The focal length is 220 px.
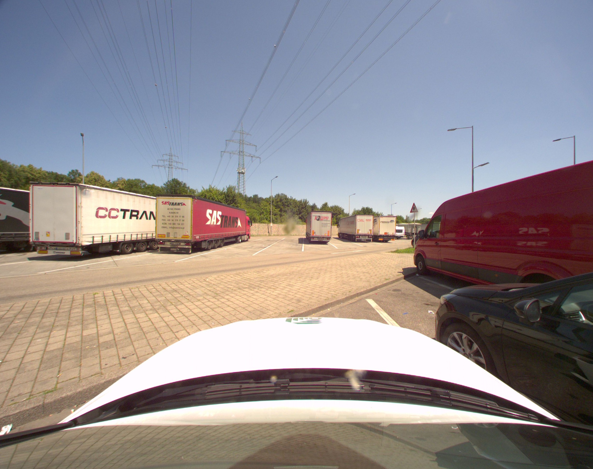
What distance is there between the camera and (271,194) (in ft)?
158

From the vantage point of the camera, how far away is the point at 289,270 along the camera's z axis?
8156mm

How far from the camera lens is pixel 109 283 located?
6.77 metres

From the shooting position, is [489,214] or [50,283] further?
[50,283]

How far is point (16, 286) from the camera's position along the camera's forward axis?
644cm

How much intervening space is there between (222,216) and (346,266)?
581 inches

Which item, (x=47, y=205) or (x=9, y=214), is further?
(x=9, y=214)

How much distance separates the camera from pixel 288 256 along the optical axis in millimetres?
14359

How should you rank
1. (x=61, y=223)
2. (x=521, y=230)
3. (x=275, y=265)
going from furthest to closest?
(x=61, y=223) → (x=275, y=265) → (x=521, y=230)

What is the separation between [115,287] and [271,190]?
43.4 metres

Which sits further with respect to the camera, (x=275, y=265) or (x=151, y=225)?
(x=151, y=225)

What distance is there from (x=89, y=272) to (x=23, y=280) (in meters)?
1.68

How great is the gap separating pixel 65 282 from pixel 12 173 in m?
111

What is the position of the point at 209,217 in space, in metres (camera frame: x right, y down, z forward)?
(-7.27, -1.23, 17.77)

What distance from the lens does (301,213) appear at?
60.2 m

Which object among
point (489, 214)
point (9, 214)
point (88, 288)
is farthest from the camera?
point (9, 214)

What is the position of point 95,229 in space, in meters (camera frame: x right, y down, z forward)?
(-11.37, -0.18, 12.30)

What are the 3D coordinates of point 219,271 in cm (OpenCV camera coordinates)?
(-314, 146, 856)

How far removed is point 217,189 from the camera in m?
45.9

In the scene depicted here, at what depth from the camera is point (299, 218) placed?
59.7 metres

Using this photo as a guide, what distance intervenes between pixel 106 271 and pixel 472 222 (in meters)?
12.7

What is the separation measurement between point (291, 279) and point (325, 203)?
64.6 m

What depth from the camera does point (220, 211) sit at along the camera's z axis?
2004 centimetres
